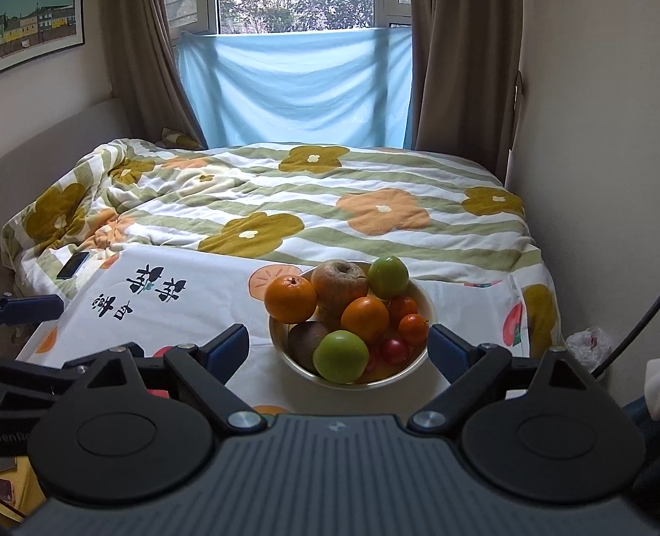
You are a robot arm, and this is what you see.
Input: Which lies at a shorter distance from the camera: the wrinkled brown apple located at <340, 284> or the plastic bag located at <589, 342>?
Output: wrinkled brown apple
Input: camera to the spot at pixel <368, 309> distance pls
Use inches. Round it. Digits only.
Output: 13
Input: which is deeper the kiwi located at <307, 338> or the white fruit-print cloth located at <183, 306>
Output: white fruit-print cloth
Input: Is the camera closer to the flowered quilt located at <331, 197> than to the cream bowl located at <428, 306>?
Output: no
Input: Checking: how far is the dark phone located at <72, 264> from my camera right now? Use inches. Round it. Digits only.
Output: 31
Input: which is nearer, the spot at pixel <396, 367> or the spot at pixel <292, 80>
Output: spot at pixel <396, 367>
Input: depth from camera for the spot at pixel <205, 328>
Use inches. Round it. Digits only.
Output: 16
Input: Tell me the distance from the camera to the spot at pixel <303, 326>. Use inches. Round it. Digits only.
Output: 14
